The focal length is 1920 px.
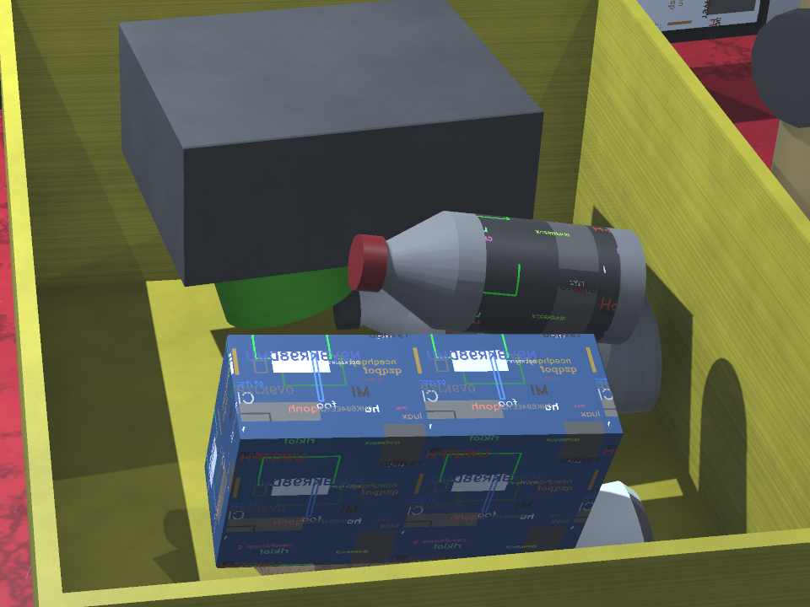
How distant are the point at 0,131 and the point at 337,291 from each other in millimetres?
422

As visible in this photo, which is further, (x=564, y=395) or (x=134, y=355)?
(x=134, y=355)

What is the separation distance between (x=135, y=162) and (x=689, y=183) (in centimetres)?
33.0

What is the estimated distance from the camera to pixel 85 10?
120.7 centimetres

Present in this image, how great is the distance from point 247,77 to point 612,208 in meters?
0.297

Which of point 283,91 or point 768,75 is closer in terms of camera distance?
point 283,91

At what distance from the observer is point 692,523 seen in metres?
1.119

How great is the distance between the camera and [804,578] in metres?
0.766

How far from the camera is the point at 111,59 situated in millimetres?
1227

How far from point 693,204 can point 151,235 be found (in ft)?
1.257

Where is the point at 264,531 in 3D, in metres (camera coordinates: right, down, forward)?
(-0.064, 0.105, 0.883)

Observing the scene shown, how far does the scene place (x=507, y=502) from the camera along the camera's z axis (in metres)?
0.896

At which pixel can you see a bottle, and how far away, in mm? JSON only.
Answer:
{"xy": [508, 275], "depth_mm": 1010}

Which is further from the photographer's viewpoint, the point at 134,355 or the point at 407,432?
the point at 134,355

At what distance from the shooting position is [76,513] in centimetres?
109.4

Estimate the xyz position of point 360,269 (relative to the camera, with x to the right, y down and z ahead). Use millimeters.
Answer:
(-23, -18, 1008)

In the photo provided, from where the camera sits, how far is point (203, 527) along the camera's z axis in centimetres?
109.0

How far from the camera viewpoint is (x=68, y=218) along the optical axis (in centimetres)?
128.0
